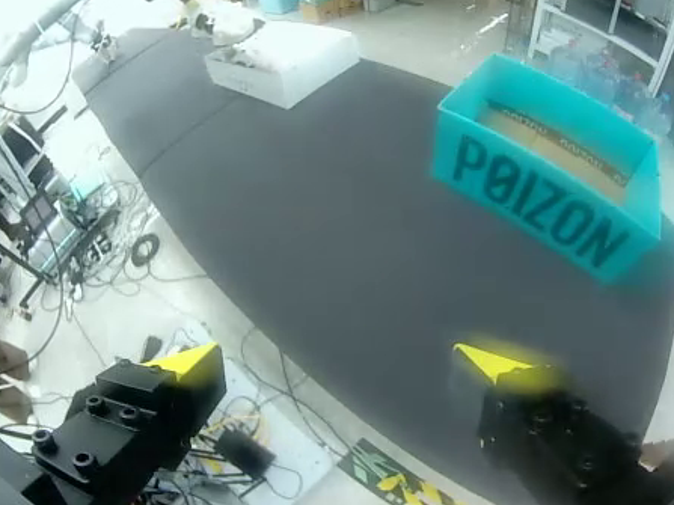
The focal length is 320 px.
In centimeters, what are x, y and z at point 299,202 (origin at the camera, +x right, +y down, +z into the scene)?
(-6.9, -9.0, 57.1)

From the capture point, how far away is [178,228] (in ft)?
1.91

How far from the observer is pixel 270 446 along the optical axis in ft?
3.06

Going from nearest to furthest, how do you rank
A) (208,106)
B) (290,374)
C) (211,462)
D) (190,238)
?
(190,238)
(208,106)
(211,462)
(290,374)

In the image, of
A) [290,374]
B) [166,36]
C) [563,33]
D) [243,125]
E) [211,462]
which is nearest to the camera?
[243,125]

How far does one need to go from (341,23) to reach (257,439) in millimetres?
3535

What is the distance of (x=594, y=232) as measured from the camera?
0.36 m

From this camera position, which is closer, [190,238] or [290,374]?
[190,238]

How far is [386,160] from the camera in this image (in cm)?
59.5

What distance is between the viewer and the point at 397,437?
14.44 inches

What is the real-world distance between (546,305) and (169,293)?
1.51 m

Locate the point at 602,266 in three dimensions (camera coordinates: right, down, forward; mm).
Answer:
(433, 30, 386)

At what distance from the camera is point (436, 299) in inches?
17.80

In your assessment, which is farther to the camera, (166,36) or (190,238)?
(166,36)

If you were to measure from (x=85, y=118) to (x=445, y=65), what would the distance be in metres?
3.95

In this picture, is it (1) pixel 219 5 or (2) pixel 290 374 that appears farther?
(2) pixel 290 374

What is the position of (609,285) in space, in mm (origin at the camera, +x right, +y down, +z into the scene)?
(474, 67, 400)

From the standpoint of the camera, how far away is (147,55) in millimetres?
1227

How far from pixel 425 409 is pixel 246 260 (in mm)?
368

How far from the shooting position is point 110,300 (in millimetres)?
1414

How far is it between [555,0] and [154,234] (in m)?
3.41

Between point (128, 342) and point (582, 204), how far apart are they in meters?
1.75

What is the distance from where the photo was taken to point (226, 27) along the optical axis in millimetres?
589
